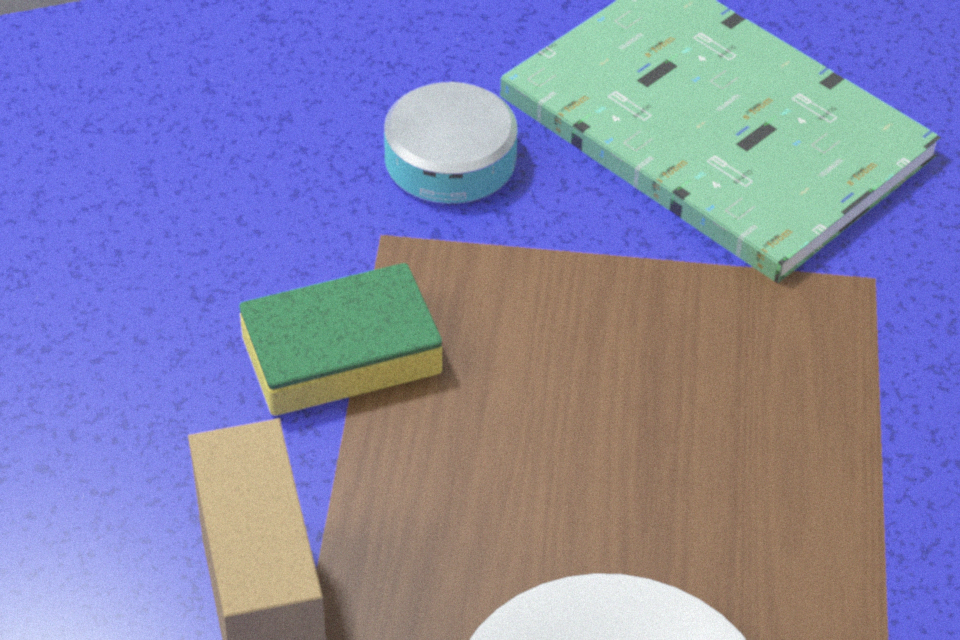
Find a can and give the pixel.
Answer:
(450, 142)

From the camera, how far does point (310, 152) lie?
52.80 inches

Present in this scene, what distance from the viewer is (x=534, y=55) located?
1.382 m

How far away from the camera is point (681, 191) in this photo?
4.257 ft

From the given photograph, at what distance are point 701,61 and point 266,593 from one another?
0.554 meters

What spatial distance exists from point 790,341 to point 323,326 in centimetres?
28.1

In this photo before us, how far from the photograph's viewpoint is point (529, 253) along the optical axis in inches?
50.49

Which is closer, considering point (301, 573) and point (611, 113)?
point (301, 573)

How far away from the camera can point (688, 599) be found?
3.579 feet

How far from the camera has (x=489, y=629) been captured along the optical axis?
42.38 inches

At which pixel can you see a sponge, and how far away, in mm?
(340, 338), 1192 mm

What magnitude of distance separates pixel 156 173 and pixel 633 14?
346mm

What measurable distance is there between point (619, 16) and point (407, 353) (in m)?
0.347

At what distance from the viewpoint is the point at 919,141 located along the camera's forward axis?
1.333 meters

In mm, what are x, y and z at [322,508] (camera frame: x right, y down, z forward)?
(-88, 105, 1148)

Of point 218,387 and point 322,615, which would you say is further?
point 218,387

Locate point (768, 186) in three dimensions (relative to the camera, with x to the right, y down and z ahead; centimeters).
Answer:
(18.3, -8.5, 130.2)

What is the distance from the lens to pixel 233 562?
100.7 centimetres

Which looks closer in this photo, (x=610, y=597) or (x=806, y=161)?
(x=610, y=597)
